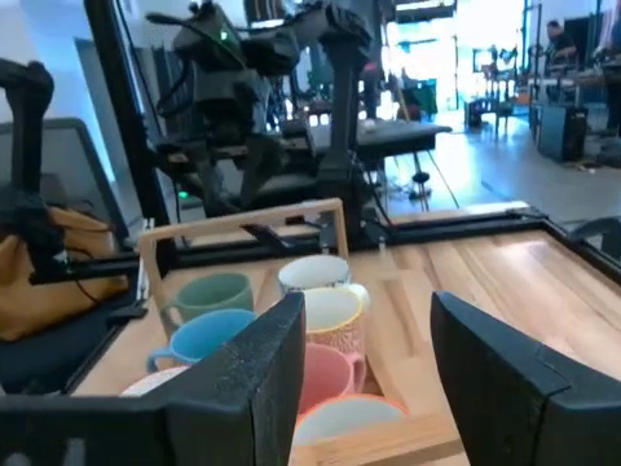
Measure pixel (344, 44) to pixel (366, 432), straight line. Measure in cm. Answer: Straight line: 68.6 centimeters.
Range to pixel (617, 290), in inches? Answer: Its depth is about 21.4 inches.
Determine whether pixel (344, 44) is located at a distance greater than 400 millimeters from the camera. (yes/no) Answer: Yes
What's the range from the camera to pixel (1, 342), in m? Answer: Looks like 1.152 meters.
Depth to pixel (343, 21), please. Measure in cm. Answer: Roughly 70.0 centimeters.
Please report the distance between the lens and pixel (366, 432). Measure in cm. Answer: Roughly 19.0 centimeters.
